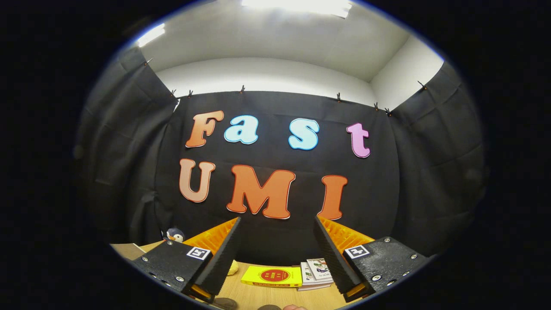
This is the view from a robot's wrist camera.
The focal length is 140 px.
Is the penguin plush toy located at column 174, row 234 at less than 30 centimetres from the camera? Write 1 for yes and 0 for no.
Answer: 0
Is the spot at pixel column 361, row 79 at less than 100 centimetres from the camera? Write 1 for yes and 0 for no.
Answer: 0
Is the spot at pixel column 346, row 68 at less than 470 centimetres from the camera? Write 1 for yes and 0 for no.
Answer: 1
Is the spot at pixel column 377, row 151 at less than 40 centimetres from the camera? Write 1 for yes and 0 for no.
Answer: 0
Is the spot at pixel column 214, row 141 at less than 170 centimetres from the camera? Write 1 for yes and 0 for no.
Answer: 1
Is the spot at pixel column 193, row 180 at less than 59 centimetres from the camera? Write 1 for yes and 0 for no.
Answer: 0
